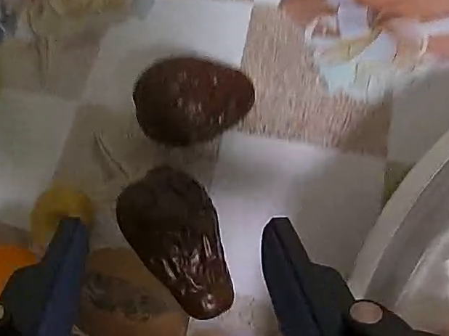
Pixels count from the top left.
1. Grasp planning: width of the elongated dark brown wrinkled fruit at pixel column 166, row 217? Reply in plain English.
It measures about 1.2 in.
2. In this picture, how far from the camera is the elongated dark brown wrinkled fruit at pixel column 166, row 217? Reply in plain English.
Somewhere near 5.7 in.
